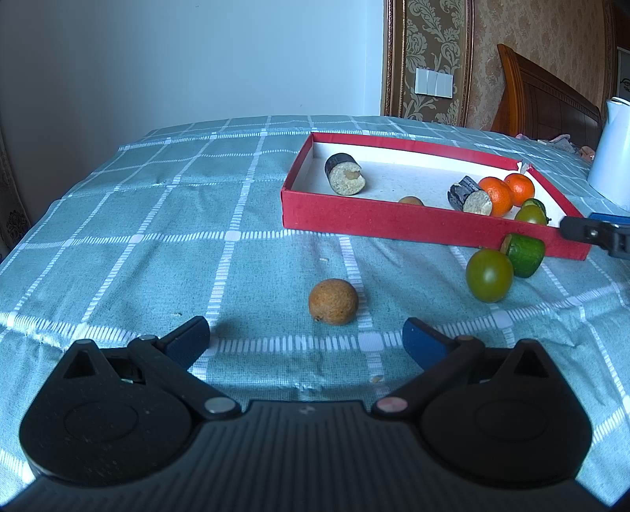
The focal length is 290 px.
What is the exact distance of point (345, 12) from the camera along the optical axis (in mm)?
679

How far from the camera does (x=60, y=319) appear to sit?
149 millimetres

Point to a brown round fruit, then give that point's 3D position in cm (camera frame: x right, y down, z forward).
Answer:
(334, 301), at (1.4, 2.7, 15.1)

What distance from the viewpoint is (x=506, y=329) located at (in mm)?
149

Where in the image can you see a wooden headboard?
(551, 98)

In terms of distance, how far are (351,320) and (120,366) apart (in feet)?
0.406

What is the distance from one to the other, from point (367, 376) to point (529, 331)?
116mm

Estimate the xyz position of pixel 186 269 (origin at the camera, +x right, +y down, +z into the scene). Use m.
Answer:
(-0.087, 0.015, 0.199)

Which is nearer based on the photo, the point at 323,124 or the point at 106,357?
the point at 106,357

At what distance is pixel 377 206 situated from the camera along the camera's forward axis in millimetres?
207

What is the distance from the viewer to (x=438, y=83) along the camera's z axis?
0.823m

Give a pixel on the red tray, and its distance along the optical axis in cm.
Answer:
[393, 222], 21.5 cm

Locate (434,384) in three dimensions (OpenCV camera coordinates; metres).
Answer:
(0.034, 0.036, 0.067)

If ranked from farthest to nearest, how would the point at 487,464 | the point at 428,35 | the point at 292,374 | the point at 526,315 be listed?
the point at 428,35 > the point at 526,315 > the point at 292,374 > the point at 487,464

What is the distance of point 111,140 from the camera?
0.682m

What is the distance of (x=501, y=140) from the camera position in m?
0.587

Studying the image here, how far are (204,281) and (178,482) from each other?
0.164 metres

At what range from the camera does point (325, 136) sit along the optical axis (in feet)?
1.195

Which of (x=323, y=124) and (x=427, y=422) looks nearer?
(x=427, y=422)

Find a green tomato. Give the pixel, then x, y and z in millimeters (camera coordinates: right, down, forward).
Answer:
(489, 274), at (114, 16, 158)

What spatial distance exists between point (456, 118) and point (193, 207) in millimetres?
1041
